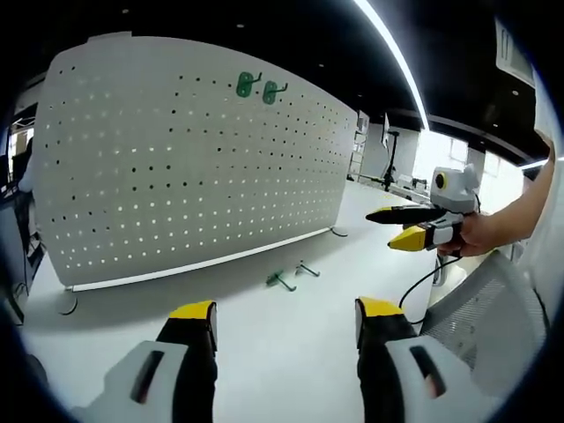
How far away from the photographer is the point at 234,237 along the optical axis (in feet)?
1.121

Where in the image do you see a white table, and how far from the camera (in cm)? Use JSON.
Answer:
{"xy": [264, 344], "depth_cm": 19.2}

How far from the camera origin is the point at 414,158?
4.065 meters

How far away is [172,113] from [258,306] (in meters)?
0.301

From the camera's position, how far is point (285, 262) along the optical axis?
37.8 cm

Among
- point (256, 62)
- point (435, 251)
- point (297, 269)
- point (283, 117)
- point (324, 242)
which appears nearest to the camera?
point (256, 62)

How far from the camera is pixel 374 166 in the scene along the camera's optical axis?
4.520 meters

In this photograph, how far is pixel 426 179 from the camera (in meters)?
3.882

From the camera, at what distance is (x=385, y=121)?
66.59 inches

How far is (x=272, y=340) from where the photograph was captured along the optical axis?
0.656 ft

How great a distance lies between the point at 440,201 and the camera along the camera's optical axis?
0.714ft

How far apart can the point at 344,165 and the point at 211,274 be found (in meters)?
0.441

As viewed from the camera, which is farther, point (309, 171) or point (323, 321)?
point (309, 171)

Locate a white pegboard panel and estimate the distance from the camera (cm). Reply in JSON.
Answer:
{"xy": [176, 167], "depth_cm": 22.5}

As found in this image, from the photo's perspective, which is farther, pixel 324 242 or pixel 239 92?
pixel 324 242

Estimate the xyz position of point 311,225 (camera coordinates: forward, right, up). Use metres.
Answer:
(0.499, 0.074, -0.026)

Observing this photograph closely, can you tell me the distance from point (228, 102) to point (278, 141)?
0.122 meters

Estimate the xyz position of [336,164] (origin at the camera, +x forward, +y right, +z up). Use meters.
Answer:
(0.477, 0.140, 0.138)

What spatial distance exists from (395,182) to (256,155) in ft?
13.596
